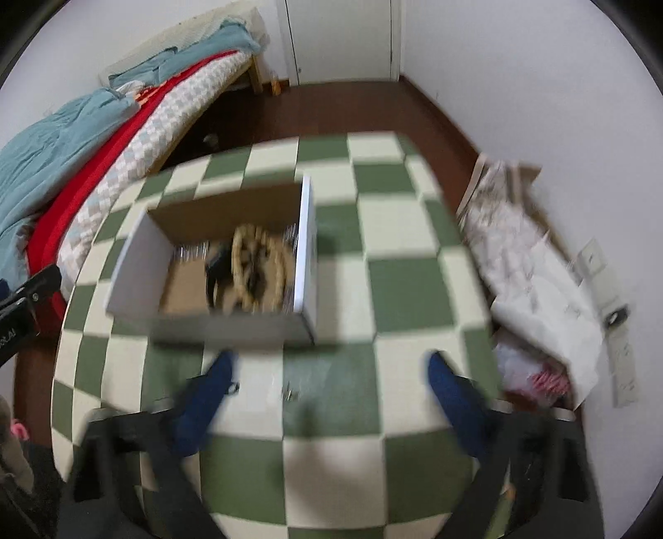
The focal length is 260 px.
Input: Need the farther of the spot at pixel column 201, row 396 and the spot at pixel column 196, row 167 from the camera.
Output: That would be the spot at pixel column 196, row 167.
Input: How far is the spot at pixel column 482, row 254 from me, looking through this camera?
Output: Looks like 552 mm.
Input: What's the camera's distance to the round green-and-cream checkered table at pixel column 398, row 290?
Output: Somewhere near 223 mm.
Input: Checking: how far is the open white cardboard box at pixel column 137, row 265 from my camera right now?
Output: Looks like 200 mm.
